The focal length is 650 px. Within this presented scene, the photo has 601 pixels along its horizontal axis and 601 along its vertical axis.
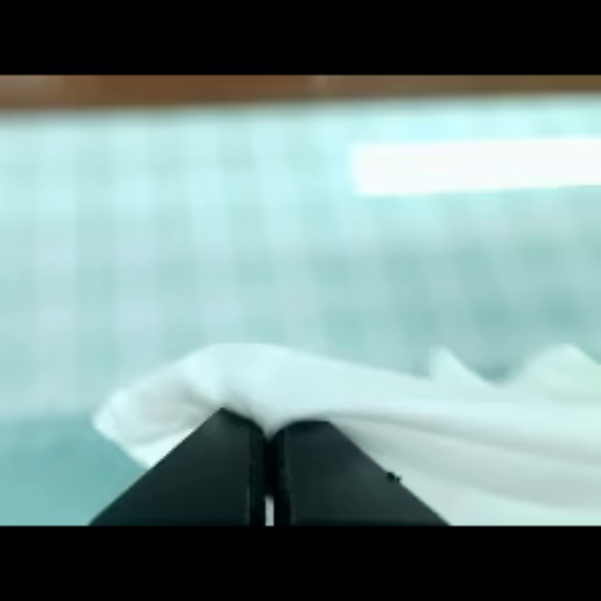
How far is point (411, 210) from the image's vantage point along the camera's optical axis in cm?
69.5

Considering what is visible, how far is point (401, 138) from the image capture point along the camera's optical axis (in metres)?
0.74

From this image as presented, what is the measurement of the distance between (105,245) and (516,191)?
44.7cm

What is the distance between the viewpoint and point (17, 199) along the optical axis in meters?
0.64

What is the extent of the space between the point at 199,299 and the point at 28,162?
0.23 meters

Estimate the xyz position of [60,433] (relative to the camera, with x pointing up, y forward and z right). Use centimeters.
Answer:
(-10.5, 55.5, -18.9)

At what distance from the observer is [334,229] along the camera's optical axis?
674 millimetres

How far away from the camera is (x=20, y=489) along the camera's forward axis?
53.2cm

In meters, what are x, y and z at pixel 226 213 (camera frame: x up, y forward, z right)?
(0.101, 0.666, -0.055)

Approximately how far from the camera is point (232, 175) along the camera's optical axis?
68.7 centimetres

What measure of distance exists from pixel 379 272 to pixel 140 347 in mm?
250

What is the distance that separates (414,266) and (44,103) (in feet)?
1.42

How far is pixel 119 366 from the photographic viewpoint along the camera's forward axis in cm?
58.3

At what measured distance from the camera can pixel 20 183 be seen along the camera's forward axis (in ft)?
2.13

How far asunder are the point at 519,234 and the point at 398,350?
200 millimetres

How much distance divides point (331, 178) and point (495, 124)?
216mm

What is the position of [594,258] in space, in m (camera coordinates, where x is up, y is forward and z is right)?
(0.056, 0.690, 0.337)

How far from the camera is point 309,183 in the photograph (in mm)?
694
